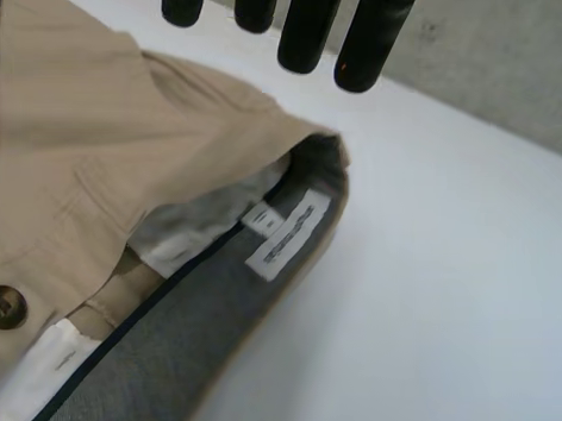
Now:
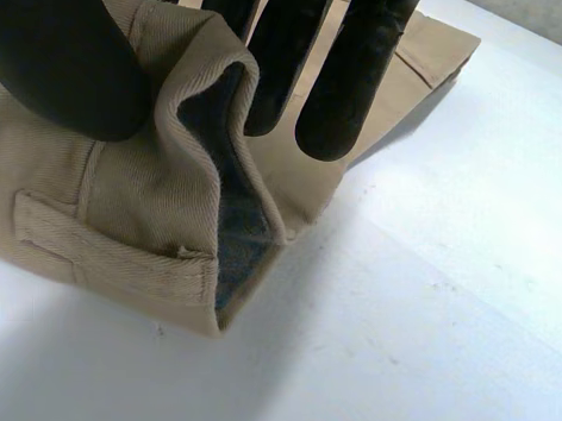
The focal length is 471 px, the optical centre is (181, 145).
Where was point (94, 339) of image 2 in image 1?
out of view
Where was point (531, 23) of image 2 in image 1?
[470, 107]
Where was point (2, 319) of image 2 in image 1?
out of view
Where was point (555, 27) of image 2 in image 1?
[493, 112]
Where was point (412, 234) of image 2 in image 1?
out of view
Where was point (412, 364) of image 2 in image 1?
out of view
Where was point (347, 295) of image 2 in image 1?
out of view
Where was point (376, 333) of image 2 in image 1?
out of view
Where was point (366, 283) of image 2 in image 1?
out of view
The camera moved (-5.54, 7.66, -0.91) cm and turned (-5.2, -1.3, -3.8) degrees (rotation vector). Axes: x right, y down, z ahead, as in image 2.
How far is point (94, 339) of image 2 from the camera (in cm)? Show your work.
In image 1: out of view, so can't triangulate
Estimated depth ≈ 12.5 cm
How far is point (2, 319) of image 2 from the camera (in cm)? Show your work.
In image 1: out of view, so can't triangulate
Estimated depth ≈ 12.3 cm
